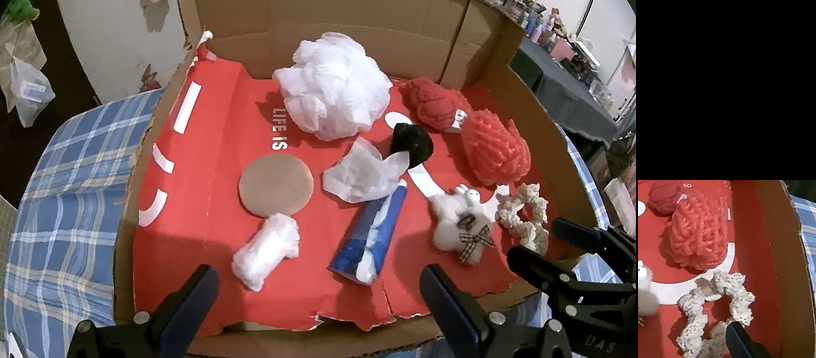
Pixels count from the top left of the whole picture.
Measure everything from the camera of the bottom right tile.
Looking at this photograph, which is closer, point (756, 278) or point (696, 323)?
point (696, 323)

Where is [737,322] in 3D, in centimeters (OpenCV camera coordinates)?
(0.7, 3.1, 10.8)

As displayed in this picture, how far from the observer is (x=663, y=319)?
15.1cm

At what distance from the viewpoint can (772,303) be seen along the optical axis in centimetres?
15.4

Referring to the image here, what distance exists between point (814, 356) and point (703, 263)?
0.357 feet

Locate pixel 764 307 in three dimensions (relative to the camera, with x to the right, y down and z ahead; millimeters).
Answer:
(33, 32, 159)

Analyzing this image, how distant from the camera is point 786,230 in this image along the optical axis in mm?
147

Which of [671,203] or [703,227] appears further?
[671,203]

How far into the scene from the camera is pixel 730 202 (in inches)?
9.58

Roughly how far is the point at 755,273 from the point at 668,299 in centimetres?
8.3

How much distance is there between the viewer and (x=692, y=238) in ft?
0.46

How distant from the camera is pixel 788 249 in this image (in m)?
0.14

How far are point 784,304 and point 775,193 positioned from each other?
101 millimetres

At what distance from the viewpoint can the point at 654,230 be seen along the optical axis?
0.20 meters

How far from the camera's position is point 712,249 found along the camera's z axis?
142 mm

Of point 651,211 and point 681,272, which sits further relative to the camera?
point 651,211

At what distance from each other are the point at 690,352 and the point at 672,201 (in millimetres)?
155
